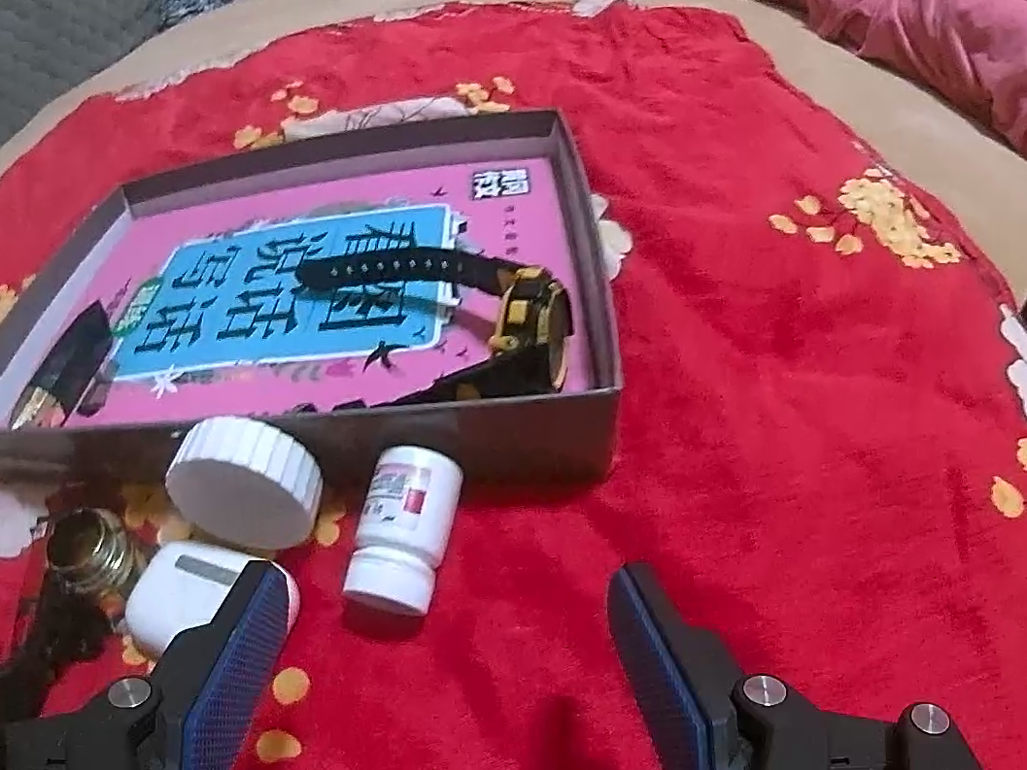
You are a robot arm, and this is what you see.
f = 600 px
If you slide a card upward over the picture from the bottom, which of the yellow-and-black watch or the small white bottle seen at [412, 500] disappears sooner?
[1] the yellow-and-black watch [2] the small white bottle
[2]
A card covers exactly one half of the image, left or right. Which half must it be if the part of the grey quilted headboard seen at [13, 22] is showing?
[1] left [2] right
[2]
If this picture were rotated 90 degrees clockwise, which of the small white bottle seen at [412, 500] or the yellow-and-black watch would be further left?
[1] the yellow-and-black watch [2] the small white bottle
[2]
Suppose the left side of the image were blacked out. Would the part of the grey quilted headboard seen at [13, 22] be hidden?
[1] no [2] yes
[2]
